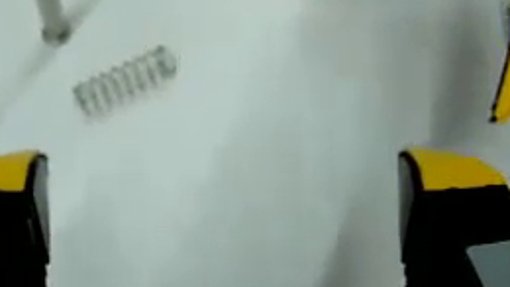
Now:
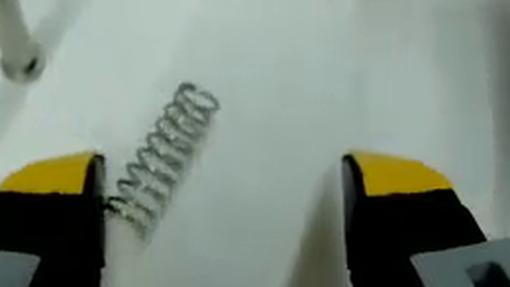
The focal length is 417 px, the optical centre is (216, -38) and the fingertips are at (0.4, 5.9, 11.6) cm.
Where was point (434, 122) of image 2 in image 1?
[381, 112]
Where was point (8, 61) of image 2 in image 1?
[47, 30]
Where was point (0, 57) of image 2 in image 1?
[42, 27]
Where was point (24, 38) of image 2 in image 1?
[59, 14]
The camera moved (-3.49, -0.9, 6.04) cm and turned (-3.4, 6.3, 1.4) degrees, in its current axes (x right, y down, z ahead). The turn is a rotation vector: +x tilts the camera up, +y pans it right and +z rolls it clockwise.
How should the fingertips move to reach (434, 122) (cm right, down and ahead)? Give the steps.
Same point in image 1: (381, 112)
Lens distortion: too large to triangulate
Estimated depth: about 15.0 cm
Right of the camera: about 9.2 cm
Down from the camera: about 6.8 cm
From the fingertips = (right, down, depth) - fingertips = (9.2, 6.8, 15.0) - (0.4, 5.9, 11.6) = (8.8, 0.9, 3.4) cm
Between the fingers? no
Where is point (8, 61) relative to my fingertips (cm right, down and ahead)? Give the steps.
Same point in image 1: (47, 30)
Lens distortion: too large to triangulate
Estimated depth: about 12.6 cm
Right of the camera: about -7.0 cm
Down from the camera: about 3.4 cm
From the fingertips = (right, down, depth) - fingertips = (-7.0, 3.4, 12.6) - (0.4, 5.9, 11.6) = (-7.4, -2.5, 1.0) cm
Between the fingers? no
